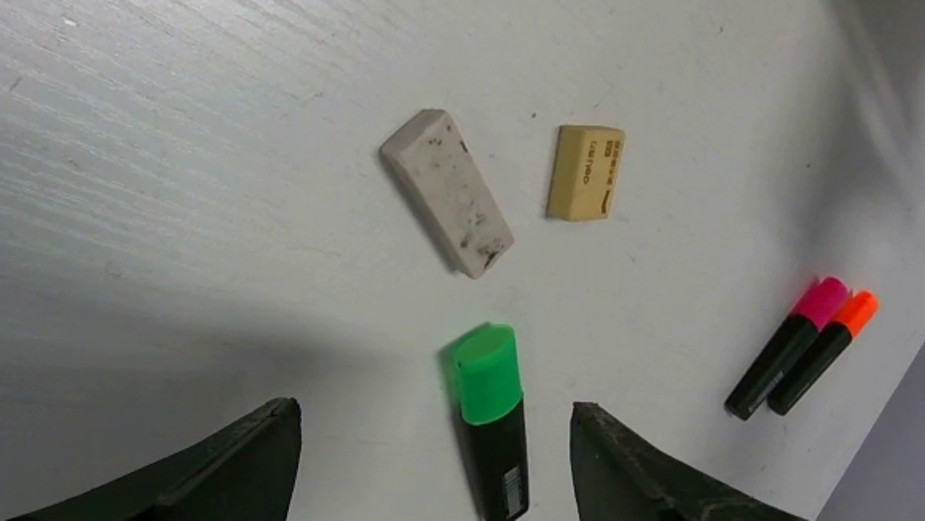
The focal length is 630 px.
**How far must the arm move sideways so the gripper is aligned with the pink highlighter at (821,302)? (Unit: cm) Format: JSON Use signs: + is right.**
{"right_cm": 23.6}

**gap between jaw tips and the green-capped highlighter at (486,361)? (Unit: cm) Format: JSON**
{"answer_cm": 7.7}

